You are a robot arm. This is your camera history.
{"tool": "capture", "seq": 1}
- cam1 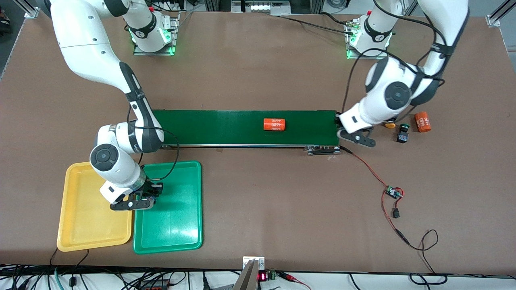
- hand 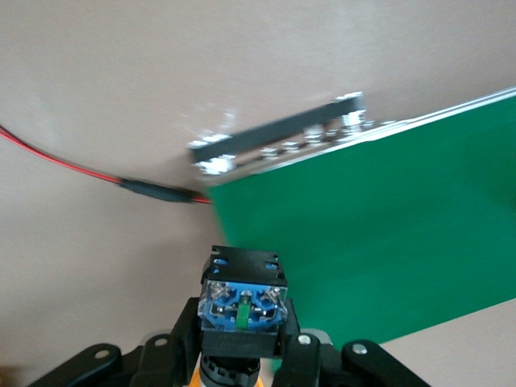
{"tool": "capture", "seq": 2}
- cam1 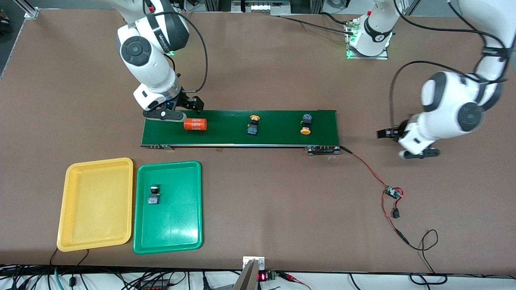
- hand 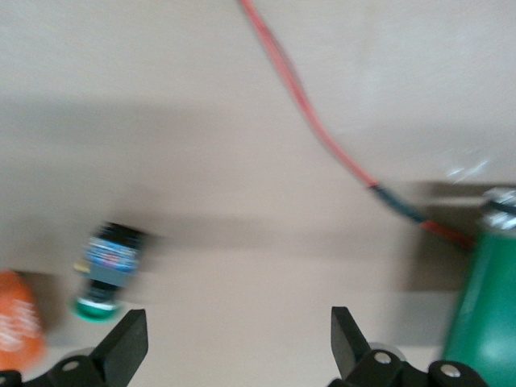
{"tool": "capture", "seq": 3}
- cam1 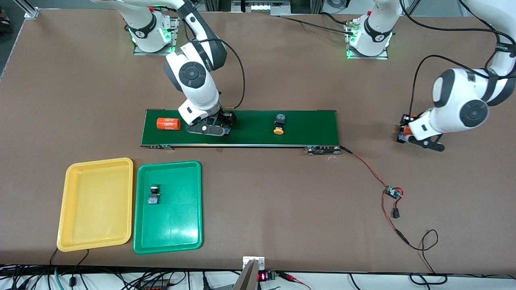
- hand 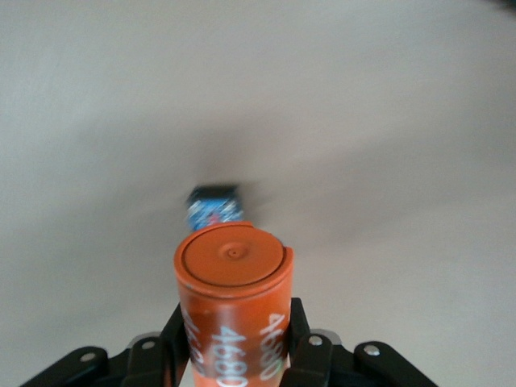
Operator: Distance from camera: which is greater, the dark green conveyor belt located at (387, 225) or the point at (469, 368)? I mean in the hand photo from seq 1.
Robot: The point at (469, 368)
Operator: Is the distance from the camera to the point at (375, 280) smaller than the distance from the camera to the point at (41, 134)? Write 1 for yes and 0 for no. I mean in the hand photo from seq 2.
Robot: 0
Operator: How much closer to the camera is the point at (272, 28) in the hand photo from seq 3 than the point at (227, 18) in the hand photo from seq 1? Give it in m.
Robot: 0.036 meters
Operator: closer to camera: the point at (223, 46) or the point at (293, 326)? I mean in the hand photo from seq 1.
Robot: The point at (293, 326)
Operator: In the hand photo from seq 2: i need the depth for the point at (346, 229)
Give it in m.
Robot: Around 0.285 meters
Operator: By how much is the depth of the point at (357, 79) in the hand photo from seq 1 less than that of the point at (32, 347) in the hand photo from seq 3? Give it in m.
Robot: 0.051 meters
